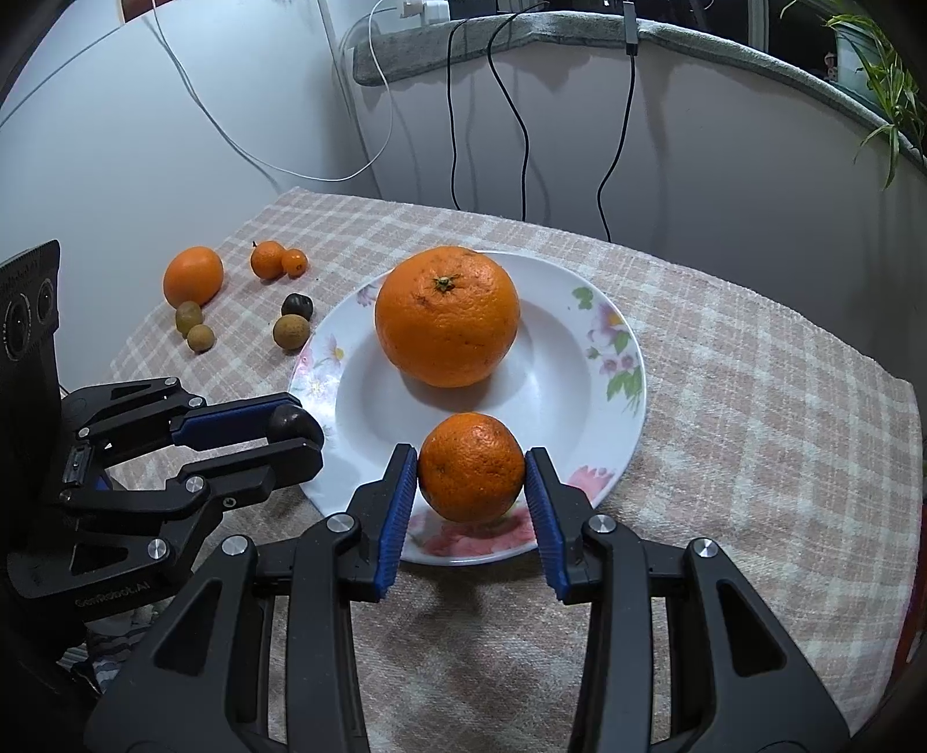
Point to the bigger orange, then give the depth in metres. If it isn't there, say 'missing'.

[193, 276], 0.274 m

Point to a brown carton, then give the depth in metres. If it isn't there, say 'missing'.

missing

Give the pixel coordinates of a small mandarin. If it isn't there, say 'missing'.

[471, 467]

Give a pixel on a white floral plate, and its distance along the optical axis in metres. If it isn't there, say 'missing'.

[580, 371], 0.172 m

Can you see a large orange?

yes

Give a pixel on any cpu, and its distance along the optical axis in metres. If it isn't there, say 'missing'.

missing

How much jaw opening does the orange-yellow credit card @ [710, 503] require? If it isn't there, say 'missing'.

missing

